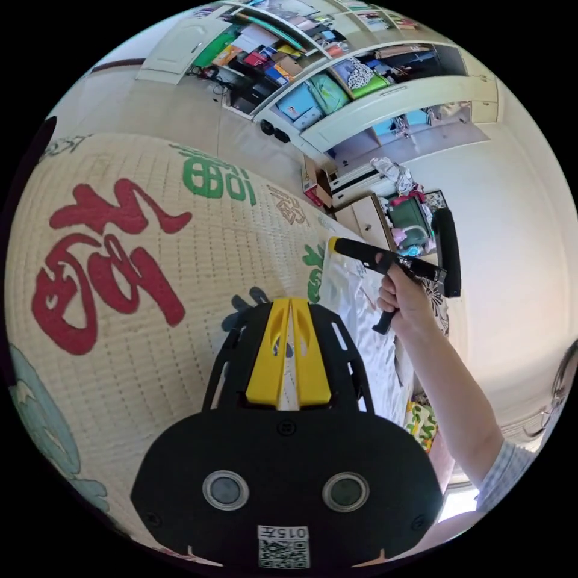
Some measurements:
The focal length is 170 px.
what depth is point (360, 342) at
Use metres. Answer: 0.364
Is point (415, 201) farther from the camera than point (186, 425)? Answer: yes
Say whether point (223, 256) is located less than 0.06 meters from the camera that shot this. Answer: no
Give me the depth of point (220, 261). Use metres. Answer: 0.150
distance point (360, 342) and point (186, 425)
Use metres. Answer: 0.383
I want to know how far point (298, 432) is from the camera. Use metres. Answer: 0.044
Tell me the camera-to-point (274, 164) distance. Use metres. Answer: 1.218
